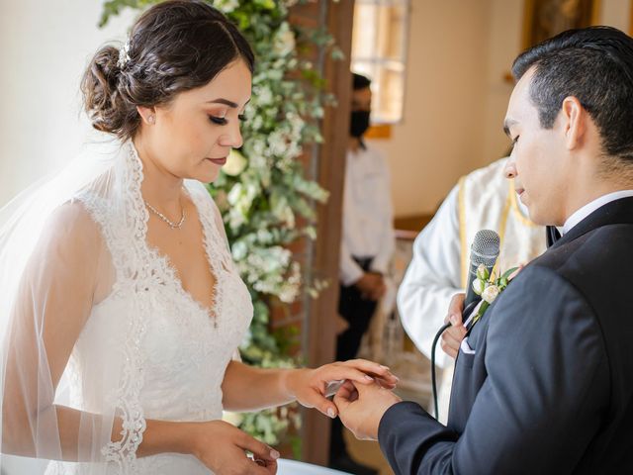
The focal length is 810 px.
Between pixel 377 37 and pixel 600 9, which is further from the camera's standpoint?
pixel 600 9

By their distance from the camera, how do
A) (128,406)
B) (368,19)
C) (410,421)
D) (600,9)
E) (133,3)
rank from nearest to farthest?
(410,421) → (128,406) → (133,3) → (368,19) → (600,9)

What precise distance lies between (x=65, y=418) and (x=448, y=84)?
270 inches

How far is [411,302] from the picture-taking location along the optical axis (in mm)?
2557

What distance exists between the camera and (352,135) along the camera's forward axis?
4.47 m

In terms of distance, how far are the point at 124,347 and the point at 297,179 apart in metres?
1.55

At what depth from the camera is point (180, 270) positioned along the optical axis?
174 cm

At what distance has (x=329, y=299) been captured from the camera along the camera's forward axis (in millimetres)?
3688

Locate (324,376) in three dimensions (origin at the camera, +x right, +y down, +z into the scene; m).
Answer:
(0.02, 0.29, 1.70)

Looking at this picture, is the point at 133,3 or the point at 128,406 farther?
the point at 133,3

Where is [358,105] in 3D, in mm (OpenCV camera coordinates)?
(228, -716, 4371)

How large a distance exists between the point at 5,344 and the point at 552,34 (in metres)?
7.99

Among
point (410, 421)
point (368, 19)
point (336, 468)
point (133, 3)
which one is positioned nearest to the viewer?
point (410, 421)

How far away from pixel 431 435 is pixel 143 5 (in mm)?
2077

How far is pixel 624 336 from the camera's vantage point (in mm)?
1050

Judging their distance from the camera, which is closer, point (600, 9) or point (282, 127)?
point (282, 127)

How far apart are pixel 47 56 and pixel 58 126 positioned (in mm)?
277

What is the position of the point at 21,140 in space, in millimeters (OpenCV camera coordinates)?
(-1192, -393, 3254)

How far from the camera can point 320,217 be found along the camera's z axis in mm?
3637

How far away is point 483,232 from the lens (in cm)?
149

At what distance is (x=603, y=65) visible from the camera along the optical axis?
115 cm

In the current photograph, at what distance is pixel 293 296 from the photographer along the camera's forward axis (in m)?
3.09

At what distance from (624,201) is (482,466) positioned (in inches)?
16.7
